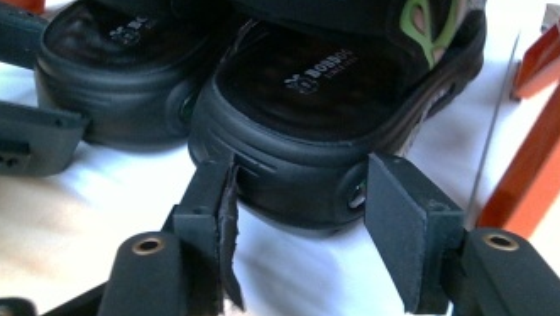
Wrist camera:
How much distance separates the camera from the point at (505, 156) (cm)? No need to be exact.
approximately 15 cm
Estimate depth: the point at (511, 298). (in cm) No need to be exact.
approximately 5 cm
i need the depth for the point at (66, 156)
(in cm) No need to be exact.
approximately 13 cm
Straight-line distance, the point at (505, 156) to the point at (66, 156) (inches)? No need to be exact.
approximately 7 in
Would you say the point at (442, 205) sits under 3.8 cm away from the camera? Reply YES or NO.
NO
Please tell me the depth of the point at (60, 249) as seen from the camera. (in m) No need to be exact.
approximately 0.13 m
